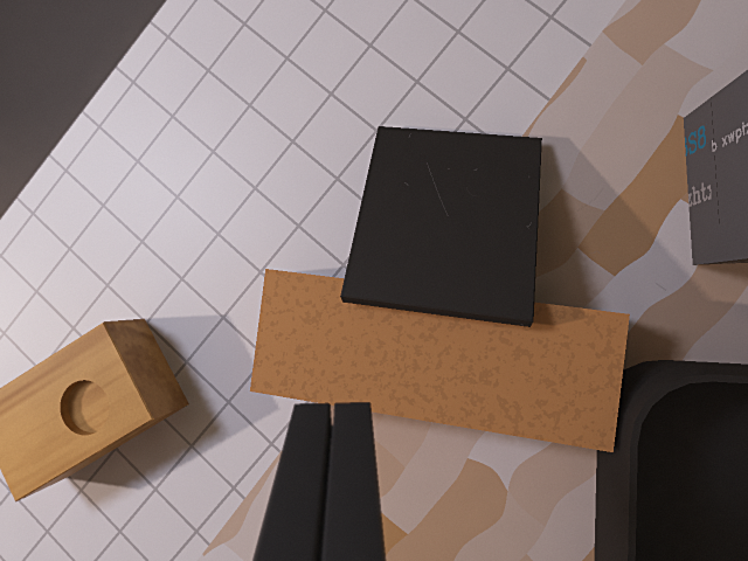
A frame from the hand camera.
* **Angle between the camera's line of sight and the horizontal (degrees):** 81
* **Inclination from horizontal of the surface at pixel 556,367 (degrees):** 0
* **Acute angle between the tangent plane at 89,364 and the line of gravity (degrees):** 90
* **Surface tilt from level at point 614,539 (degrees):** 90
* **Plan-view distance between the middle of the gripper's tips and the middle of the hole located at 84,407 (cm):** 12.1
